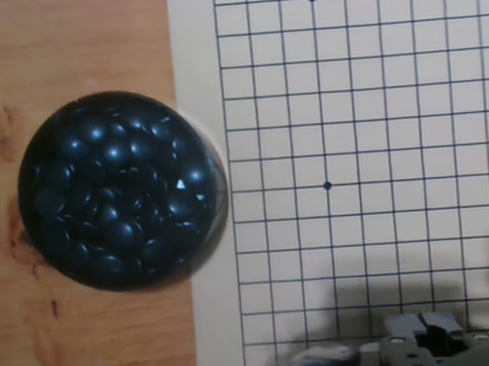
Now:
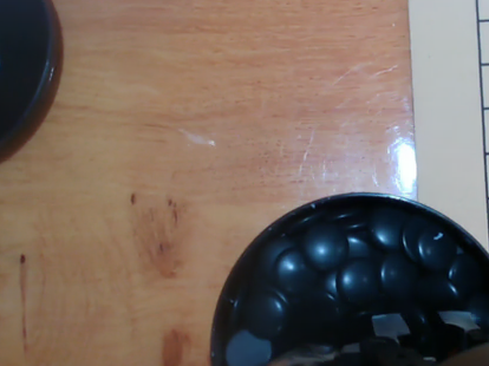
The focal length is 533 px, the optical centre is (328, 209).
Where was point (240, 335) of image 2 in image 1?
[44, 192]
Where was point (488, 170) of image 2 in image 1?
[223, 80]
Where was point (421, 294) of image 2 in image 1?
[157, 159]
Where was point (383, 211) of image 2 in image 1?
[133, 106]
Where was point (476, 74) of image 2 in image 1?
[214, 13]
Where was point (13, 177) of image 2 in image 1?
out of view
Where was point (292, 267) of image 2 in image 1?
[74, 145]
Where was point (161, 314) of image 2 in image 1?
[5, 187]
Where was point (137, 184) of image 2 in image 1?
out of view
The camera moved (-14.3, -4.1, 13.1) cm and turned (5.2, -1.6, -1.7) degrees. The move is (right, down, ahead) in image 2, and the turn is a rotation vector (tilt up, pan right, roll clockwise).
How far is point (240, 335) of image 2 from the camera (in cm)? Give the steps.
In image 1: (44, 192)
Lens distortion: small
Corrected for the turn = (44, 192) rotated by (-5.2, 1.6, 1.7) degrees = (63, 232)
Disparity in x = 63 - 240 = -177 px
Pixels from centre = 63 - 328 = -265 px
Depth = (focal length * move right - pixels from centre * move ahead) / disparity = (533 * (-14.3) - (-265) * 13.1) / (-177) = (-7621.9 - (-3471.5)) / (-177) = -4150.4 / (-177) = 23.4 cm
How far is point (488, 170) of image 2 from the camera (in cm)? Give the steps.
In image 1: (223, 80)
Lens distortion: small
Corrected for the turn = (223, 80) rotated by (-5.2, 1.6, 1.7) degrees = (243, 128)
Disparity in x = 243 - 488 = -245 px
Pixels from centre = 243 - 328 = -85 px
Depth = (focal length * move right - pixels from centre * move ahead) / disparity = (533 * (-14.3) - (-85) * 13.1) / (-245) = (-7621.9 - (-1113.5)) / (-245) = -6508.4 / (-245) = 26.6 cm
